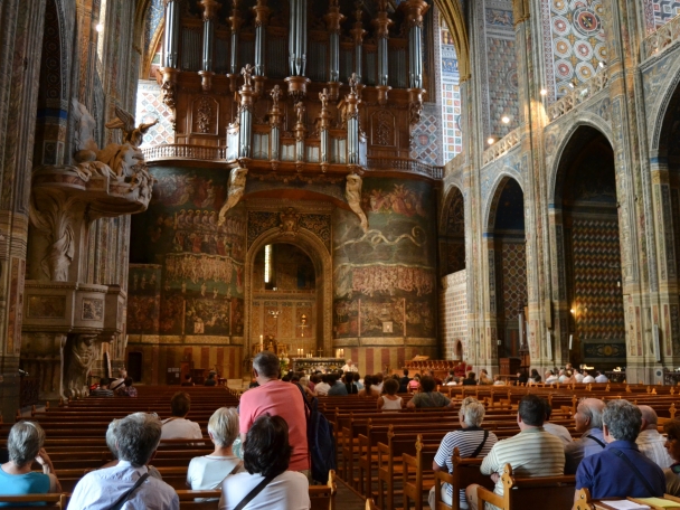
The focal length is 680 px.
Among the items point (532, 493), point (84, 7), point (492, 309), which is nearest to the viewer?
point (532, 493)

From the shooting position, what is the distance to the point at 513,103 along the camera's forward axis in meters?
27.6

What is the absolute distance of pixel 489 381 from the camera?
21.9 m

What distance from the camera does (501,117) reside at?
2740 cm

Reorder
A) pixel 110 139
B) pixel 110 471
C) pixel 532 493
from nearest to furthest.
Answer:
pixel 110 471, pixel 532 493, pixel 110 139

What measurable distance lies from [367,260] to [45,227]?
17.2 m

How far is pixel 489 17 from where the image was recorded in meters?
28.3

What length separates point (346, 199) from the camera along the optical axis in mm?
29671

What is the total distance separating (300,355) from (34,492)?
91.0 ft

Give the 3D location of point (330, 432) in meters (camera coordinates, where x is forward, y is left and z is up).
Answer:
(4.80, 0.07, -1.26)

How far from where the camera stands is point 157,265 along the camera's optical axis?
2744 centimetres

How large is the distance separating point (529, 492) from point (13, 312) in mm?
8874

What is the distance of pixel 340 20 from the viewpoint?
31.4 metres

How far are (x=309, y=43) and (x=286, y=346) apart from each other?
46.8ft

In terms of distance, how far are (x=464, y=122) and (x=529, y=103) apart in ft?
18.4

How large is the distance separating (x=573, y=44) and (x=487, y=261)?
27.9 ft

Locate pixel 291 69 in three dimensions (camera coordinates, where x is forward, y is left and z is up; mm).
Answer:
(29941, 2149, 8185)

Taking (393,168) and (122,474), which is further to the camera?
(393,168)

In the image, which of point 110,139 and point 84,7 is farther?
point 110,139

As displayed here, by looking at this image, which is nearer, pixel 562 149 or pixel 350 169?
pixel 562 149

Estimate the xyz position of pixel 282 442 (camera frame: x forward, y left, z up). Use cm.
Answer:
(312, 26, -86)

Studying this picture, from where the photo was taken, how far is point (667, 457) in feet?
16.0

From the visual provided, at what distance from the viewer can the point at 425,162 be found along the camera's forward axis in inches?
1267
